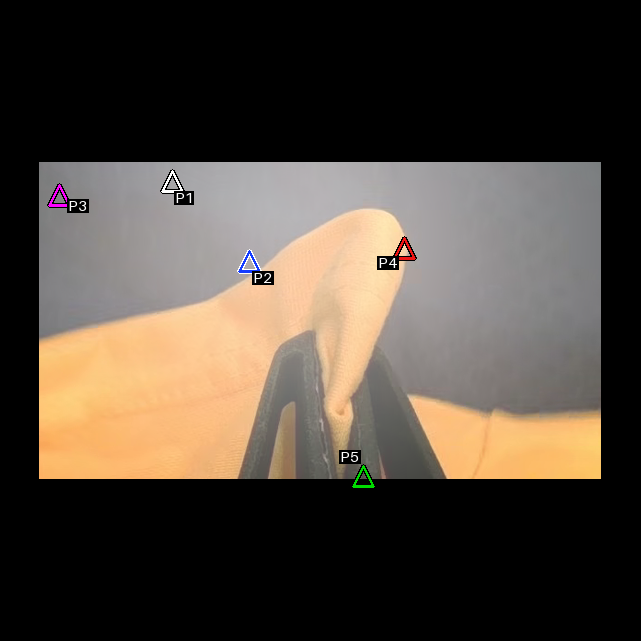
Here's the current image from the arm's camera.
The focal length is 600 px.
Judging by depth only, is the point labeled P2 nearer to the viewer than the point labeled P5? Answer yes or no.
no
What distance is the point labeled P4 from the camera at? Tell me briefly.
It's about 0.128 metres away.
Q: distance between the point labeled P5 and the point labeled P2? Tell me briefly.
0.095 metres or so.
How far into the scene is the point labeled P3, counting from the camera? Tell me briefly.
It's roughly 0.165 metres from the lens.
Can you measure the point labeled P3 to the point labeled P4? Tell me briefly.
roughly 0.099 metres
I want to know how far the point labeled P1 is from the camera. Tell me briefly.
I'd say 0.172 metres.
